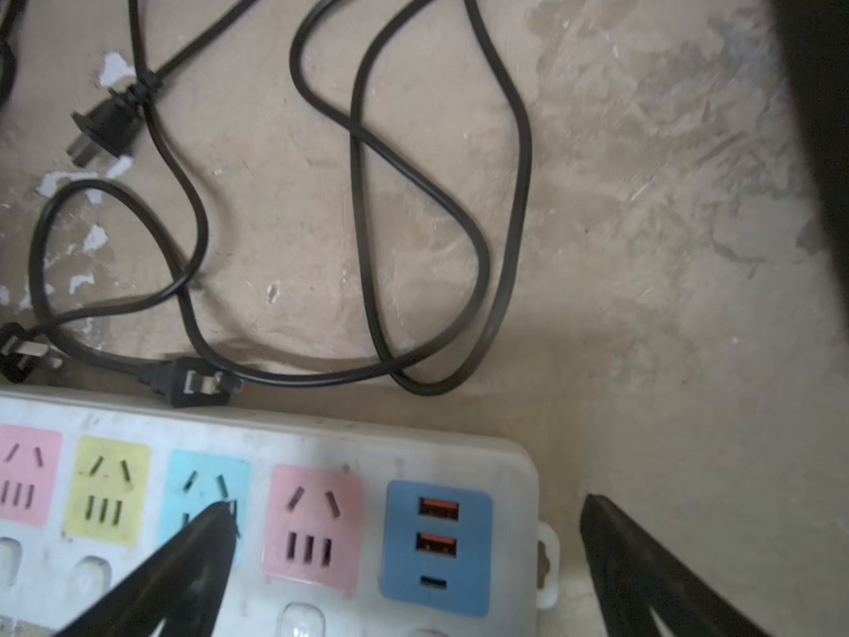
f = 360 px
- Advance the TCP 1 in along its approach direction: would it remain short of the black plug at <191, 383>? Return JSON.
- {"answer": true}
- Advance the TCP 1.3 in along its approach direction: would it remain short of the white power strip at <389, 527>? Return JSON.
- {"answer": false}
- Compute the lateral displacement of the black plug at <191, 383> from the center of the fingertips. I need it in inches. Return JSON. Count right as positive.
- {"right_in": -3.5}
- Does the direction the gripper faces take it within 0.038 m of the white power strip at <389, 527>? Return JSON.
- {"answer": true}
